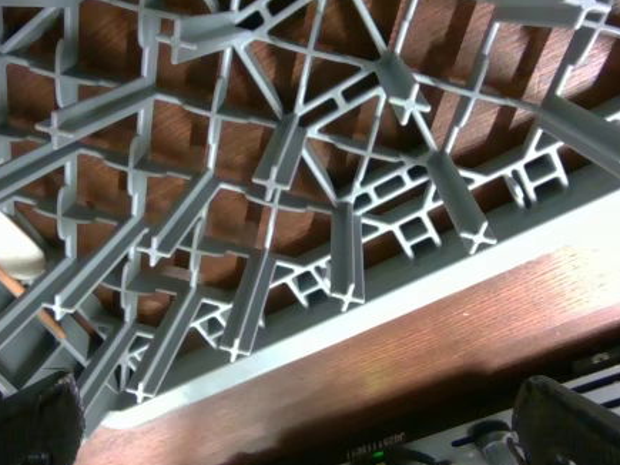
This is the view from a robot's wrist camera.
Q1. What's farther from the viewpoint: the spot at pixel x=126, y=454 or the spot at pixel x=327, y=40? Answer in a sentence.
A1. The spot at pixel x=126, y=454, it's more distant.

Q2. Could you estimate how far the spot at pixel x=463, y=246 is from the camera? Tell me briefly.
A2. Looks like 24.0cm.

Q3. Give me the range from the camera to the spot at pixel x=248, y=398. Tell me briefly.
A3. Around 33.4cm.

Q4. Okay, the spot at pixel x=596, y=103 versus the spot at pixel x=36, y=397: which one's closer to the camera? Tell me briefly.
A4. Looks like the spot at pixel x=36, y=397.

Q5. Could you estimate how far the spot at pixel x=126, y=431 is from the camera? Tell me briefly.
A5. Looks like 36.1cm.

